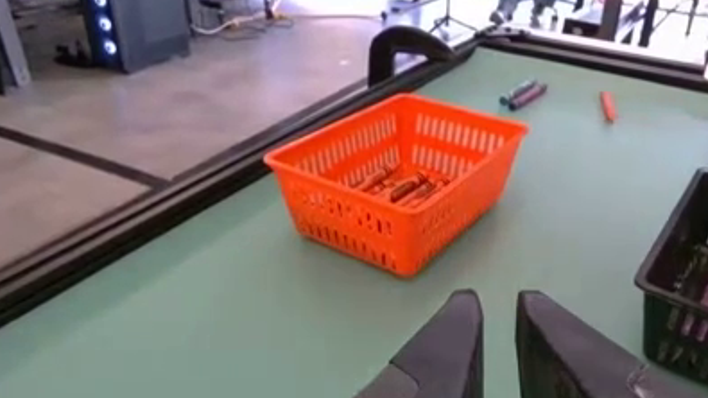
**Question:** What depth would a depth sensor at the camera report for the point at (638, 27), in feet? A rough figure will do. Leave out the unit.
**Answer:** 8

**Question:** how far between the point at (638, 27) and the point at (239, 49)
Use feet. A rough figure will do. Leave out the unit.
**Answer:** 7

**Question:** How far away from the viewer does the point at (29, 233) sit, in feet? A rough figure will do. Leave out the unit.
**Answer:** 6

